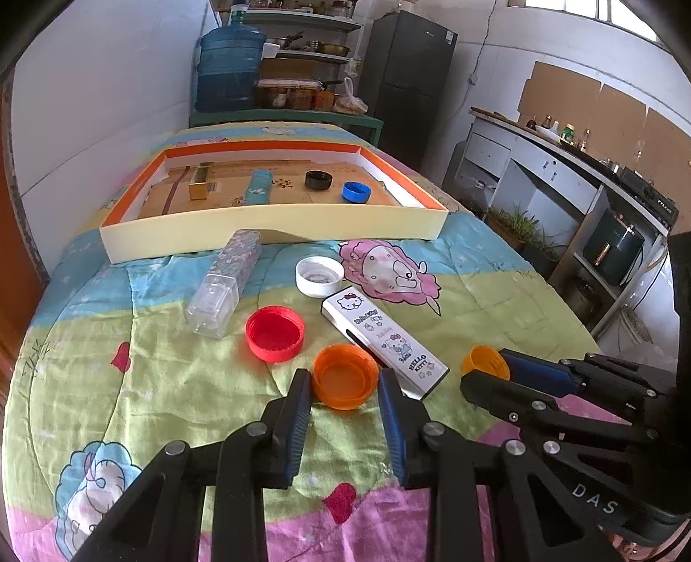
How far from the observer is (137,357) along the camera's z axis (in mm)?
111

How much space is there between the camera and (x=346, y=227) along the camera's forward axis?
219 millimetres

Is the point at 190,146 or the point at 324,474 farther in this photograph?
the point at 190,146

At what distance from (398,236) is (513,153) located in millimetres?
1291

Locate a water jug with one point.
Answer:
[229,69]

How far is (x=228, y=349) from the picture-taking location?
0.130m

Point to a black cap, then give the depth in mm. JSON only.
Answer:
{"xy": [318, 180], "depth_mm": 285}

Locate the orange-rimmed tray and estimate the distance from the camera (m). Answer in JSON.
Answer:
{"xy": [278, 233], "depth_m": 0.201}

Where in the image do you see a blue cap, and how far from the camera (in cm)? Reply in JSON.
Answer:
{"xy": [356, 191], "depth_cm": 30.3}

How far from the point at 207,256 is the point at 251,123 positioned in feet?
2.207

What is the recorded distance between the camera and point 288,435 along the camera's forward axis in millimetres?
72

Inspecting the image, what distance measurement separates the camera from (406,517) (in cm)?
8.0

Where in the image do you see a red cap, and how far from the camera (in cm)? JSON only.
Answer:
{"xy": [274, 333], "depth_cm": 14.0}

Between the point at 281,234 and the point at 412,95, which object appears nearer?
the point at 281,234

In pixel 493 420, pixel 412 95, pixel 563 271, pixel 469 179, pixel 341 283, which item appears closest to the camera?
pixel 493 420

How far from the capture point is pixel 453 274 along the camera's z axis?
0.729 feet

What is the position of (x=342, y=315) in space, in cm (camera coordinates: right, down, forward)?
(-0.2, 1.9, 15.0)

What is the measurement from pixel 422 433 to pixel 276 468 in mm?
45

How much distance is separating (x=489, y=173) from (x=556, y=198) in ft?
1.380

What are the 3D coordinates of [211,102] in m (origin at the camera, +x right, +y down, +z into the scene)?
(-0.524, -0.719, 0.816)

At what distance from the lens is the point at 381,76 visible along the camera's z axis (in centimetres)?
162.5

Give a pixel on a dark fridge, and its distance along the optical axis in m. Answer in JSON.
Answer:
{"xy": [405, 78], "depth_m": 1.668}

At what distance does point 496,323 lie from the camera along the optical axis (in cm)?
18.7
